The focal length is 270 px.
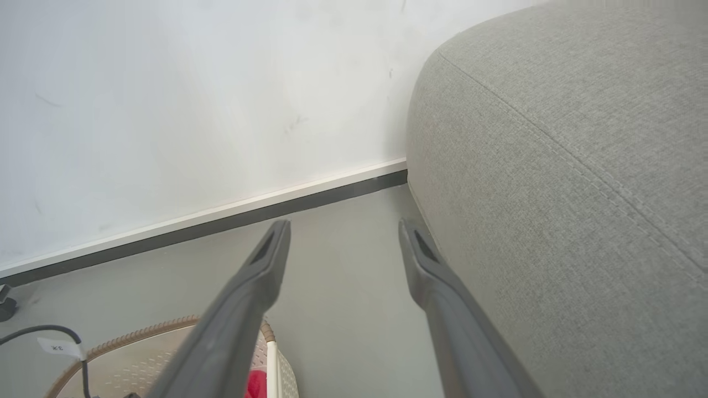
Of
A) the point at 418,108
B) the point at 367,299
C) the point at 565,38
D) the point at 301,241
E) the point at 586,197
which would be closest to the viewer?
the point at 586,197

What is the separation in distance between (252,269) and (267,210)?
0.542m

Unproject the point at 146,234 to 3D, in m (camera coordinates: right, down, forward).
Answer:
(-0.466, 0.031, 0.598)

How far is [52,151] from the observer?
452 mm

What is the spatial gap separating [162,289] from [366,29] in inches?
25.08

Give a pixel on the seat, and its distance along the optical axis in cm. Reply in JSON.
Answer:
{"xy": [553, 193], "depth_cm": 16.5}

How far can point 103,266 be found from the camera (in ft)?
2.138

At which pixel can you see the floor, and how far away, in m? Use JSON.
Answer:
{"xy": [342, 309], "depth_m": 0.460}

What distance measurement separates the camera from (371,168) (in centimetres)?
57.1

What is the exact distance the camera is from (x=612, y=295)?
130 millimetres

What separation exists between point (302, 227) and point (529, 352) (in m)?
0.486

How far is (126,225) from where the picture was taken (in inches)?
22.85

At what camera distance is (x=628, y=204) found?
5.14 inches

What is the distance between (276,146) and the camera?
513 millimetres

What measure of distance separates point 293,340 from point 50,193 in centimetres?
55.9

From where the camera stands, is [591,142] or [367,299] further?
[367,299]

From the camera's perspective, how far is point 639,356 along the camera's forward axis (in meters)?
0.115

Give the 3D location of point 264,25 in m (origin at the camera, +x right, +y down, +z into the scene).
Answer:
(-0.131, -0.283, 0.385)
